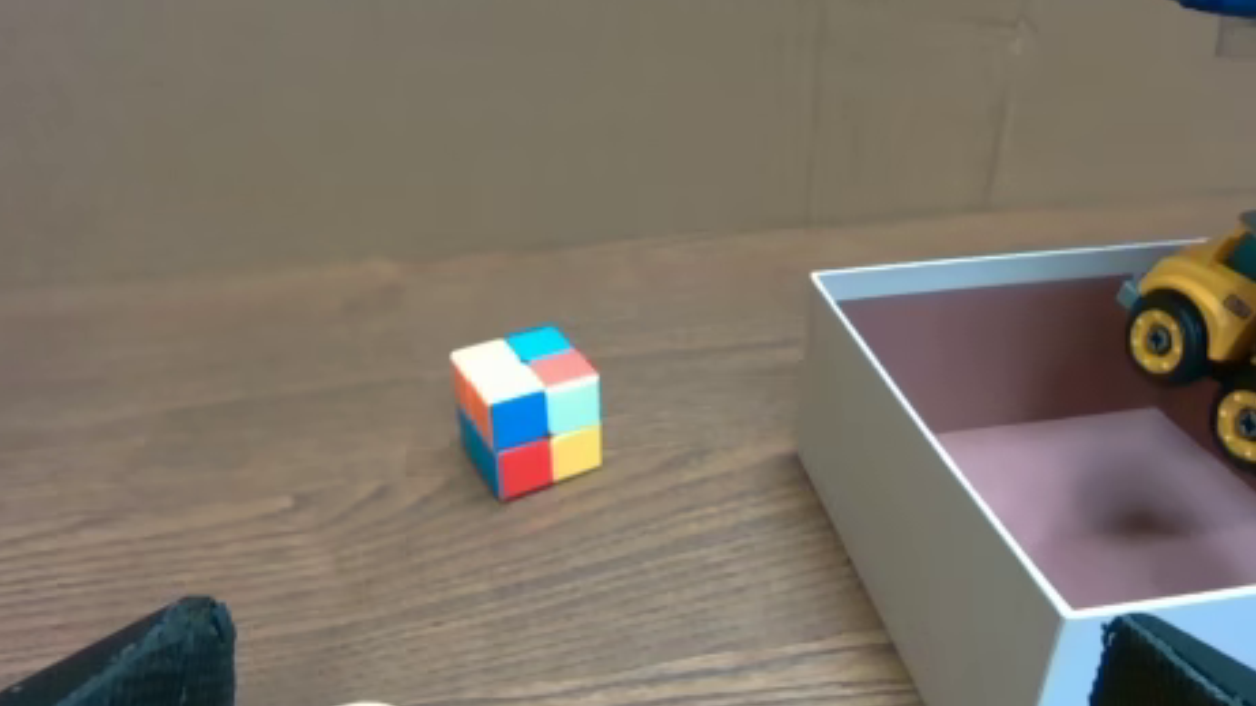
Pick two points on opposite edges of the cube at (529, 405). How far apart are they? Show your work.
Physical span ≈ 6.7 cm
Edge pixels: (510, 337), (552, 484)
Span in pixels = sqrt((552 - 510)^2 + (484 - 337)^2) = 153 px
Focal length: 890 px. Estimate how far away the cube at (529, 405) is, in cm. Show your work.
Distance from the camera = focal length * physical span / span in pixels = 890 * 6.7 / 153 = 39.0 cm
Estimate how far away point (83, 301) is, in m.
0.543
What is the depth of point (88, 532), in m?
0.362
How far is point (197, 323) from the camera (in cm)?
51.8
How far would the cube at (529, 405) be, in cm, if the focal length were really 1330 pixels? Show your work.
Distance from the camera = focal length * physical span / span in pixels = 1330 * 6.7 / 153 = 58.2 cm
